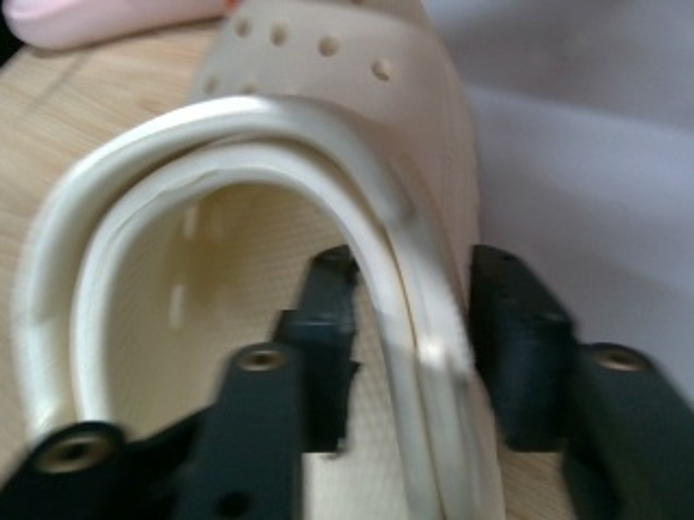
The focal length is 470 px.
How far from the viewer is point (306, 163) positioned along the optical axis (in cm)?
8.0

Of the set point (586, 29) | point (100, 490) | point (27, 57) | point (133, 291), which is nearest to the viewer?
point (100, 490)

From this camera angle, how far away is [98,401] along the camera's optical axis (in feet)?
0.33

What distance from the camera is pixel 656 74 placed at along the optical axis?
0.587ft

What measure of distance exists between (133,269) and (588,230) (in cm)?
14.0

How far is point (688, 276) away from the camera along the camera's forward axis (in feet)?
0.46

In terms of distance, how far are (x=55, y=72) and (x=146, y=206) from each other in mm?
327

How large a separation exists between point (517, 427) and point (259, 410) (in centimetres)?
4.2

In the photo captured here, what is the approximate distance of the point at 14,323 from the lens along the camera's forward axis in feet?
0.77

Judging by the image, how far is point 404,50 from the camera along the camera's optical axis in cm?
12.8

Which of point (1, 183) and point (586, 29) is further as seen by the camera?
point (1, 183)

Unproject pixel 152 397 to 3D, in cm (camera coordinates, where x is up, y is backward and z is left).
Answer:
(-3.6, -12.5, 5.0)

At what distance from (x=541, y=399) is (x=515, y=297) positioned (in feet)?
0.06

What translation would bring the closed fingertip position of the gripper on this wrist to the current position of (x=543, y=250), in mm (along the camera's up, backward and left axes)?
(10, -48, -53)

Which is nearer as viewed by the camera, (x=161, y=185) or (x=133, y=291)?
(x=161, y=185)

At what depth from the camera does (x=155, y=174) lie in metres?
0.09

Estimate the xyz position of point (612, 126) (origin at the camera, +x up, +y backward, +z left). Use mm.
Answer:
(51, -174, -102)

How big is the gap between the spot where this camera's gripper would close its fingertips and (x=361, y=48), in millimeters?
65

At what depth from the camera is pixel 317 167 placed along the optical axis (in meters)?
0.08

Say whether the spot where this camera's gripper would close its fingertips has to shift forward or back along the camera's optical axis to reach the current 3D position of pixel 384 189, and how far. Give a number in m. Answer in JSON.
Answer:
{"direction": "back", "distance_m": 0.036}

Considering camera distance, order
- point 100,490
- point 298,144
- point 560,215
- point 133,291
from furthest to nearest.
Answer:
point 560,215 > point 133,291 > point 298,144 > point 100,490

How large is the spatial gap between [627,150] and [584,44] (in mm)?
62

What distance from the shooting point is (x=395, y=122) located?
0.11m

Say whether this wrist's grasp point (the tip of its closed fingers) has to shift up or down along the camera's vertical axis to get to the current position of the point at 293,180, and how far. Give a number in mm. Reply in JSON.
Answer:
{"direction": "up", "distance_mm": 20}

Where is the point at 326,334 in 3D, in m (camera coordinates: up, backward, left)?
(-0.012, -0.078, 0.003)

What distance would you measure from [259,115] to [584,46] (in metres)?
0.18
